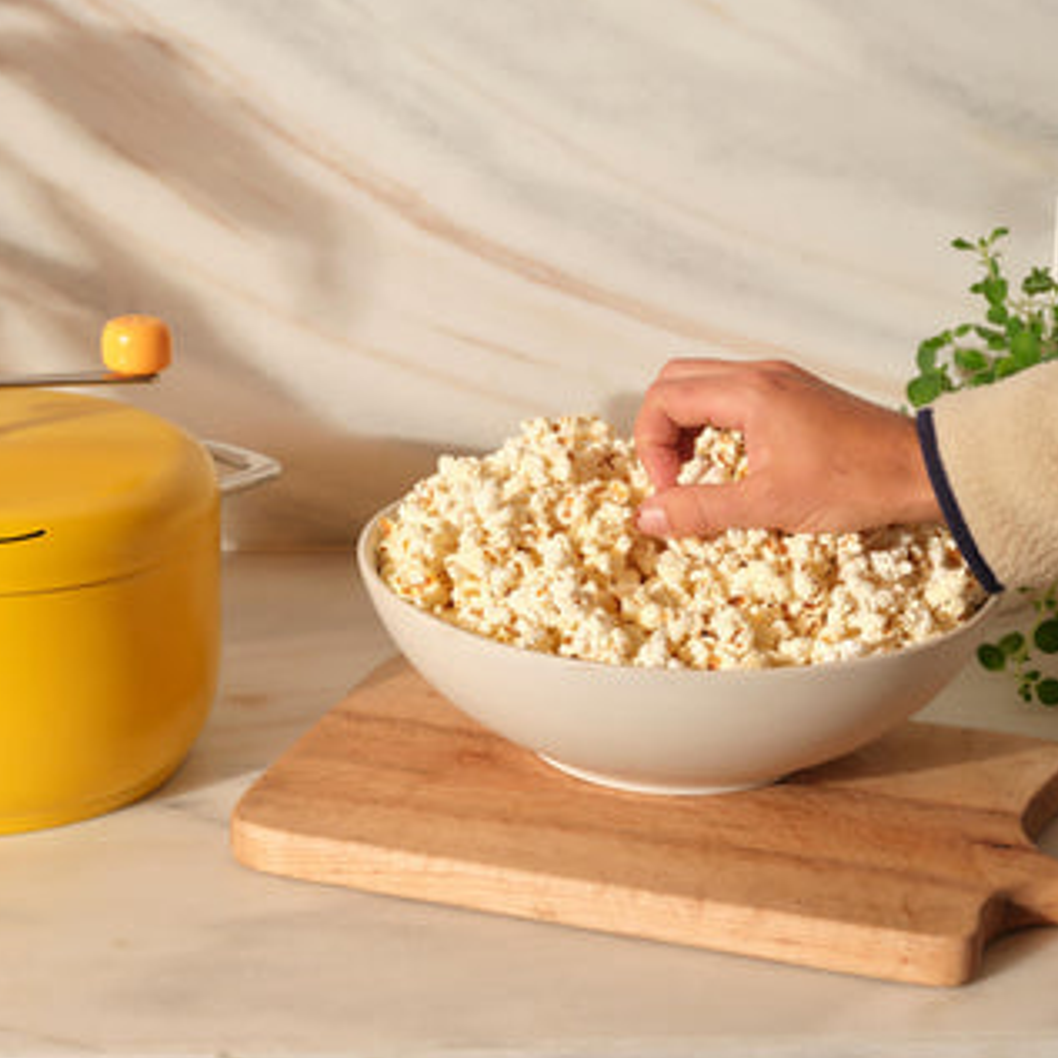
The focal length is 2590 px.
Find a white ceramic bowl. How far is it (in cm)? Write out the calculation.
Location: (665, 702)
Opposite edges: (405, 655), (919, 709)
Size in pixels = sqrt((919 - 405)^2 + (709 - 655)^2) = 517 px
Physical size ≈ 22.6 cm
Distance from the camera = focal length * physical size / size in pixels = 2590 * 22.6 / 517 = 113.2 cm
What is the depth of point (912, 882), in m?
1.11
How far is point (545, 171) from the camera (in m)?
1.49
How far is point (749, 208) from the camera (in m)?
1.50
